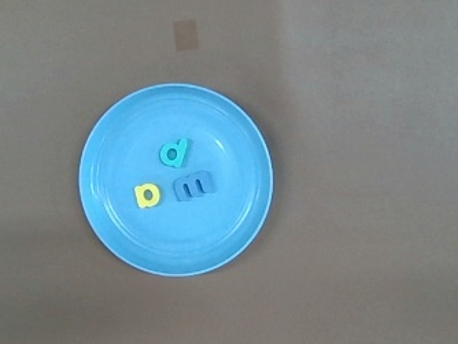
Q: I'd like to know the width of the blue plate. Use mm. Just the number.
A: 198
